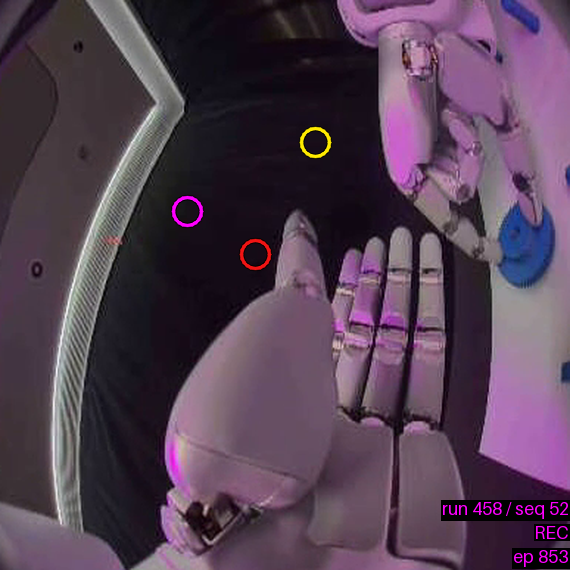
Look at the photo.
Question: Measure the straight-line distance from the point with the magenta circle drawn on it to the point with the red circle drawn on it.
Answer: 43.5 centimetres

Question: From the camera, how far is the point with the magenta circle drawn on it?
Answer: 84.1 centimetres

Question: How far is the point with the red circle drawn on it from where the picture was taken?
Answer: 66.8 centimetres

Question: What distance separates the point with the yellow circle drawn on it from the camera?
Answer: 75.5 centimetres

